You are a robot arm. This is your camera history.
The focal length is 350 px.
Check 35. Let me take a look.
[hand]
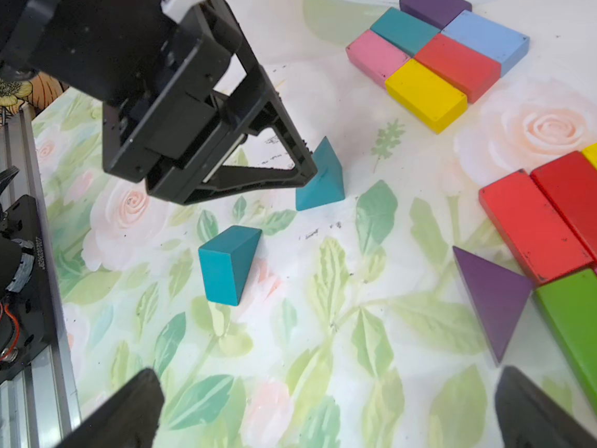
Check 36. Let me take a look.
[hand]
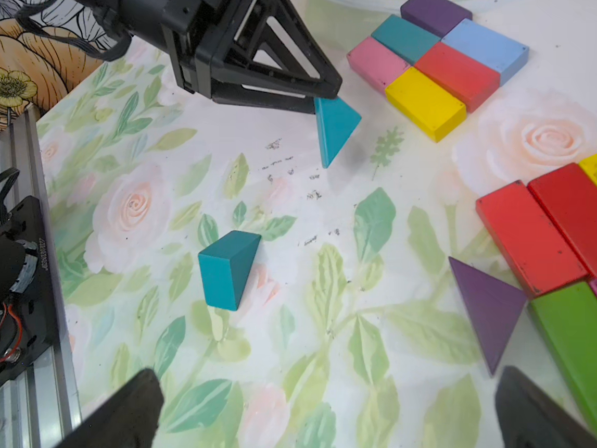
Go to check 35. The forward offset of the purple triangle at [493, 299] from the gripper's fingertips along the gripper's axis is 71mm.
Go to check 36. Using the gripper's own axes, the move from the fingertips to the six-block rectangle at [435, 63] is 84mm right, 43mm up and 226mm forward.
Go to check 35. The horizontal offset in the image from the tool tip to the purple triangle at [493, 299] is 82mm right.
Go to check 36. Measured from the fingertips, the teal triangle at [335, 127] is 174mm away.
